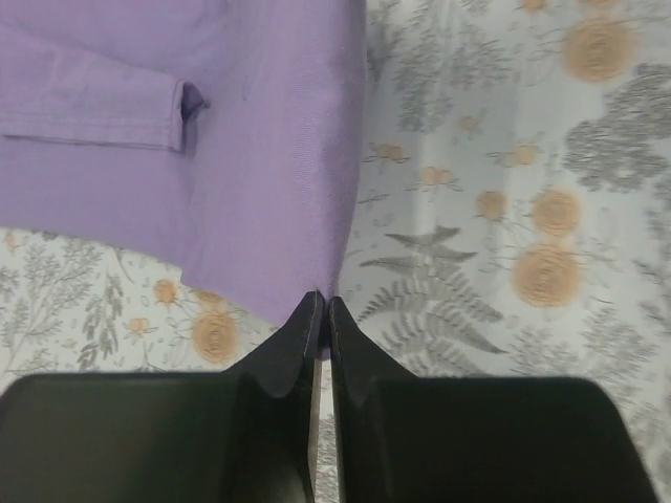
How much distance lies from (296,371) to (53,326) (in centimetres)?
35.8

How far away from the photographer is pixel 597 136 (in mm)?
257

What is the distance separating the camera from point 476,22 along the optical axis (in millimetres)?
276

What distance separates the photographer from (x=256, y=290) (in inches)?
10.87

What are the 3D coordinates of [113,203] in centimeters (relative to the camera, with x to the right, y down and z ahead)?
(-17.4, -4.2, 33.3)

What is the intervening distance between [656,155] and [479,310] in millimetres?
143

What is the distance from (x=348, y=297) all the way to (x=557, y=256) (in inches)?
5.45

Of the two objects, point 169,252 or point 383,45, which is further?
point 169,252

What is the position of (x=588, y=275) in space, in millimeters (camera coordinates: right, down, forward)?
(165, 12, 256)

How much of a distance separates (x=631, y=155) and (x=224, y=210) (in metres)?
0.268

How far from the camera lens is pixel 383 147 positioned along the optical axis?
288 millimetres

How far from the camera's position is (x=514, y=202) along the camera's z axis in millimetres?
268

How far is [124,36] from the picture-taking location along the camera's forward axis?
0.331 meters

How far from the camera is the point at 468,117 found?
0.276 metres

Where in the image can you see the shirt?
(263, 157)

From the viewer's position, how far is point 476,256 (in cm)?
27.2

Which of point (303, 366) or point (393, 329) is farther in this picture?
point (393, 329)

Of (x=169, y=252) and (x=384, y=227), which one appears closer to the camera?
(x=384, y=227)
